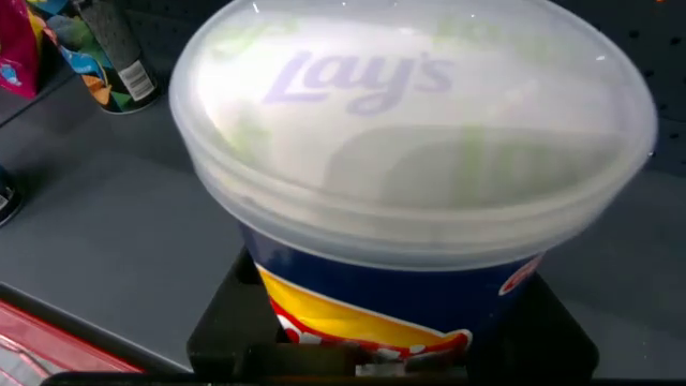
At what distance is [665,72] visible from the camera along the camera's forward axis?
262 mm

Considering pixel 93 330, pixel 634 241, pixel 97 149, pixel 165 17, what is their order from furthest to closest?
pixel 165 17
pixel 97 149
pixel 634 241
pixel 93 330

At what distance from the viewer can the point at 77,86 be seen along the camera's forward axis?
39.9 cm

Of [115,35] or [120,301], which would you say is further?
[115,35]

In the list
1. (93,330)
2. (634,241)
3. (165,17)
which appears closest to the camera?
(93,330)

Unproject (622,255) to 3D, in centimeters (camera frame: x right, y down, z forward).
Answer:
(21.1, 4.6, 27.0)

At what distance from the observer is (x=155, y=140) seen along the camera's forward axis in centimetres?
34.4

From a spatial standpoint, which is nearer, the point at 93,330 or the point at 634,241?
the point at 93,330

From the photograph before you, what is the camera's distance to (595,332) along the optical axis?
0.768ft

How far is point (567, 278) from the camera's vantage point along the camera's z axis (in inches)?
10.14

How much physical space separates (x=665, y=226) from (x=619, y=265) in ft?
0.206

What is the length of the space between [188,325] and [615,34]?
0.364m

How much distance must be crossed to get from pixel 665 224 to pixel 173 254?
390mm

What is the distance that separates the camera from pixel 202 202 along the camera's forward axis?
0.299 meters

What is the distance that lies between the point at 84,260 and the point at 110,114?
0.176m

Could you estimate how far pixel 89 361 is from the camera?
232 mm

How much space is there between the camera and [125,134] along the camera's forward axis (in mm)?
350

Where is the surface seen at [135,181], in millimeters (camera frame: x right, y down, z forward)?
(-186, -12, 313)

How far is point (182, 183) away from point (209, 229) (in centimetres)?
5.9

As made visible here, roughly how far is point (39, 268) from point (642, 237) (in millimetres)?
461

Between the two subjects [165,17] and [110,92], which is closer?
[110,92]

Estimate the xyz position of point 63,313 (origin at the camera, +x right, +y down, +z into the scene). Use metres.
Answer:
(-0.191, 0.080, 0.240)

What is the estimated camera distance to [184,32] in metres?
0.399
